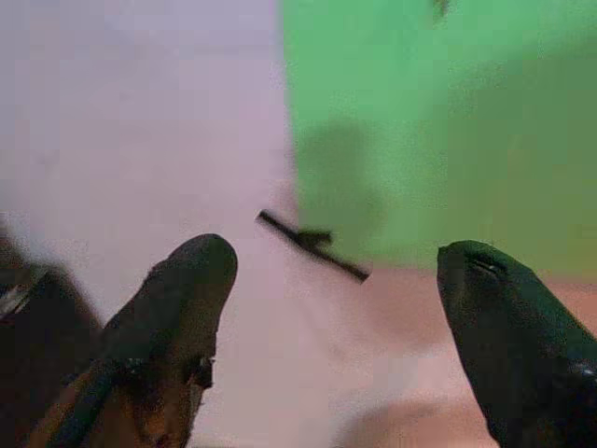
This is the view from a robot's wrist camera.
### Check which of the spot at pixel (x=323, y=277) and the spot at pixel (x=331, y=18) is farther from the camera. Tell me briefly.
I'd go with the spot at pixel (x=323, y=277).

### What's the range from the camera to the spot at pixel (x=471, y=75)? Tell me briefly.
The spot at pixel (x=471, y=75) sits about 25.0 centimetres away.

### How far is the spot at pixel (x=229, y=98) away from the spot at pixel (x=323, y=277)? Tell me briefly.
I'd say 20.3 centimetres.

